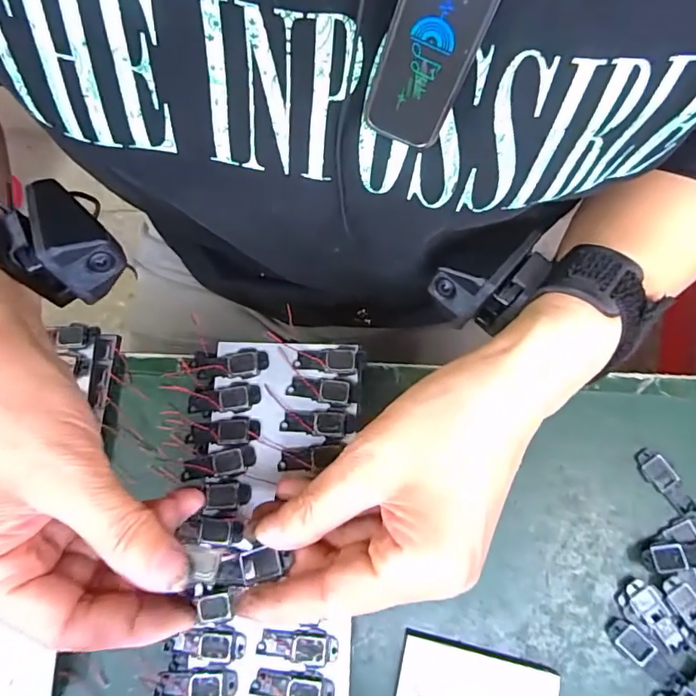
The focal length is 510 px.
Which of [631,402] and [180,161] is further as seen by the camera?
[631,402]

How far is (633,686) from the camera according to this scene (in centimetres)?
26.6

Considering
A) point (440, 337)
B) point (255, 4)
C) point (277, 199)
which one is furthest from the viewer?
point (440, 337)

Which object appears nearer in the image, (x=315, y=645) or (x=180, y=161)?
(x=180, y=161)

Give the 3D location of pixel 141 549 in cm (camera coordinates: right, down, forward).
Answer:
(-7.6, 7.4, 18.6)

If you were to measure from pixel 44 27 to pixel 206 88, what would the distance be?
53 mm

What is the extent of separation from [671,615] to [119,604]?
0.272m

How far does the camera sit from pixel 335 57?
0.173 metres

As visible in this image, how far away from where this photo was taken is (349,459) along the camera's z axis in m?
0.198

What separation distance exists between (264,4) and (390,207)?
85 mm

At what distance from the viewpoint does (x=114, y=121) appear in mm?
194

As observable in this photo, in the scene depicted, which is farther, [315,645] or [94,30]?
[315,645]

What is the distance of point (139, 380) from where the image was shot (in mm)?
310

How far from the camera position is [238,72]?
180 mm

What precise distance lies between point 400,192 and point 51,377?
0.498 ft

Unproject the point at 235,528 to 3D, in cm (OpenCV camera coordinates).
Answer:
(-5.9, 9.4, 26.6)

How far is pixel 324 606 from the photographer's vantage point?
186 millimetres

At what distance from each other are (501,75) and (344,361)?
0.529 ft

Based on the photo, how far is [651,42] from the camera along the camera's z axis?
16.0 centimetres

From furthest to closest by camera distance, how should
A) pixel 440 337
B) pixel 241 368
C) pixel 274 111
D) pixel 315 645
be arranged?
pixel 440 337
pixel 241 368
pixel 315 645
pixel 274 111

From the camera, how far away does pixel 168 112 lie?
0.191m

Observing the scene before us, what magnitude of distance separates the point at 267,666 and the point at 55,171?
33.5 cm

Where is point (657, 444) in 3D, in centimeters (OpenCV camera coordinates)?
(17.8, 5.5, 29.2)
